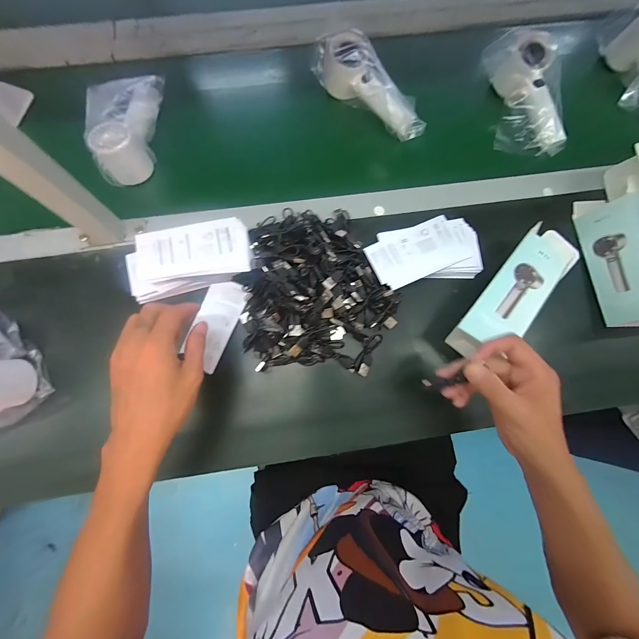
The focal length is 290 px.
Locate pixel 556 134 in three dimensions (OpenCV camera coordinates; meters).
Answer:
(0.350, -0.274, 0.432)

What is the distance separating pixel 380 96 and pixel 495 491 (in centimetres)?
61.5

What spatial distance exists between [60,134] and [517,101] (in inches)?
29.45

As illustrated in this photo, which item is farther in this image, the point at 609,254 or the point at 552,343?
the point at 552,343

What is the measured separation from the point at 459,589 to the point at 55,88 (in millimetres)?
844

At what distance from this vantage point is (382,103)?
417 mm

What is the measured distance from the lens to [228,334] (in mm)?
370

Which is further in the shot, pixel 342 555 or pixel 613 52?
pixel 613 52

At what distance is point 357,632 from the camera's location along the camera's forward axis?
7.65 inches

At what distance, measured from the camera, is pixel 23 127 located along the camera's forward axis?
46.2 cm

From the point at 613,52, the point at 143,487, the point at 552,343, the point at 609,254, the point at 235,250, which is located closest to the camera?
the point at 143,487

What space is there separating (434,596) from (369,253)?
0.34 metres

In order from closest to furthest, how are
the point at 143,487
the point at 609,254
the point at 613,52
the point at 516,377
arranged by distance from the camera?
the point at 143,487 < the point at 516,377 < the point at 609,254 < the point at 613,52

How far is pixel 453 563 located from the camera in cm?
29.1

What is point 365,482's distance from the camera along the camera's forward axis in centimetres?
41.8

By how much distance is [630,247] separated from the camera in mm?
366

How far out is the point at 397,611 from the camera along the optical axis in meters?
0.21

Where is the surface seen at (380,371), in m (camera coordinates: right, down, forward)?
(0.154, 0.131, 0.736)

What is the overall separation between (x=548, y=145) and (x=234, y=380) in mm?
589

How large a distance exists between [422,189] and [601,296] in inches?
11.09

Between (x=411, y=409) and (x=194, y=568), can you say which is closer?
(x=194, y=568)

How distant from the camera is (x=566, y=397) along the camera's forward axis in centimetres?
83.8

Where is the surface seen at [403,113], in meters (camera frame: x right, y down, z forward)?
(0.121, -0.297, 0.422)
